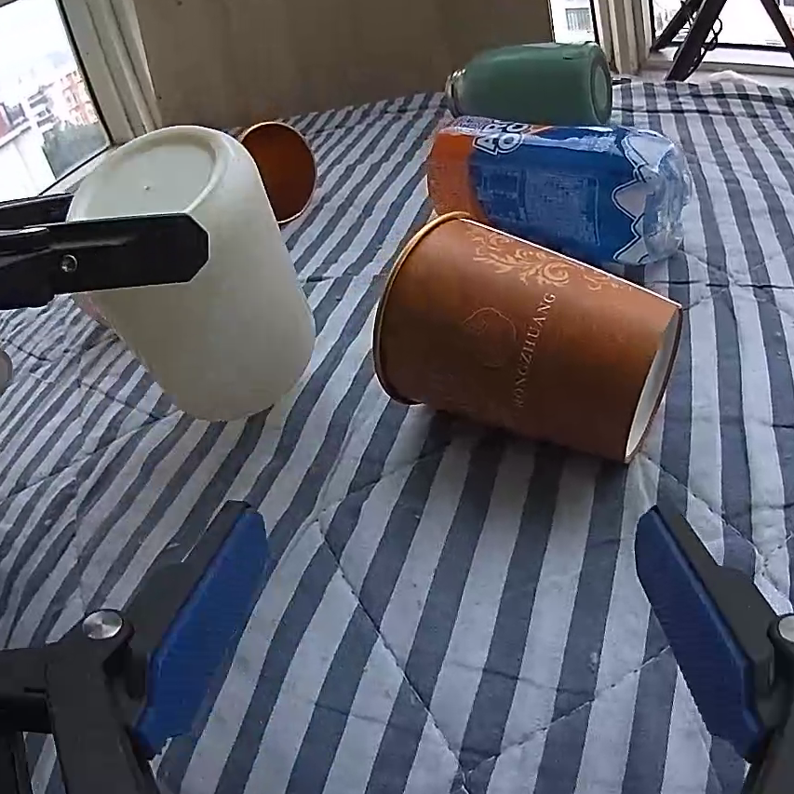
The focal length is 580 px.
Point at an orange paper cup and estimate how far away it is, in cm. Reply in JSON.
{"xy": [493, 329], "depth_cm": 16.7}
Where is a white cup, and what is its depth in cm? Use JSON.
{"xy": [224, 342], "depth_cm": 17.7}
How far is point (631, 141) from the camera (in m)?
0.234
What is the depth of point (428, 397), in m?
0.192
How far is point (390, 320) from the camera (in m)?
0.180
